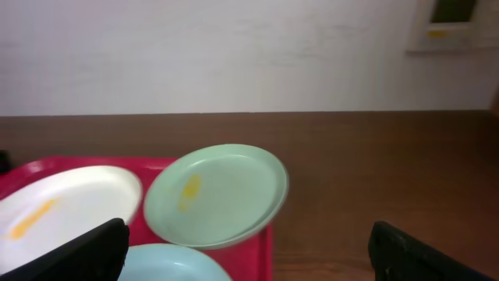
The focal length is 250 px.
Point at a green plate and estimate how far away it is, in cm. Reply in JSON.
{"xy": [215, 196], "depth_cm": 34.9}
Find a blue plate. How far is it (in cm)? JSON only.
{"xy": [157, 261], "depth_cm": 26.1}
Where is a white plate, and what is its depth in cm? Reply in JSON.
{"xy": [61, 206], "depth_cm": 34.7}
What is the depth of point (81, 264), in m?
0.070
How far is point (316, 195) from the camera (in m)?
0.361
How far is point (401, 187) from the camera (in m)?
0.372
